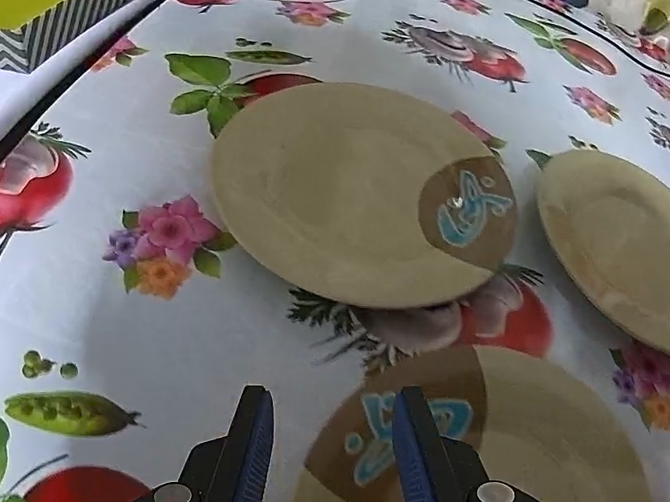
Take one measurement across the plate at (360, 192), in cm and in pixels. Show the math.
Actual span ≈ 14.5 cm
Opposite edges: (211, 160), (514, 229)
Span in pixels = √((514 - 211)² + (229 - 160)²) = 311 px
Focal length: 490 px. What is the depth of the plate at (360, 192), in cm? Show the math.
Depth = focal length × actual span / span in pixels = 490 × 14.5 / 311 = 22.8 cm
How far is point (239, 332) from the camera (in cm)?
19.2
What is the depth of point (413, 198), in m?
0.236
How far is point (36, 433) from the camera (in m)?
0.155
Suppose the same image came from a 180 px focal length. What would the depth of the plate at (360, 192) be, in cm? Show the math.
Depth = focal length × actual span / span in pixels = 180 × 14.5 / 311 = 8.4 cm
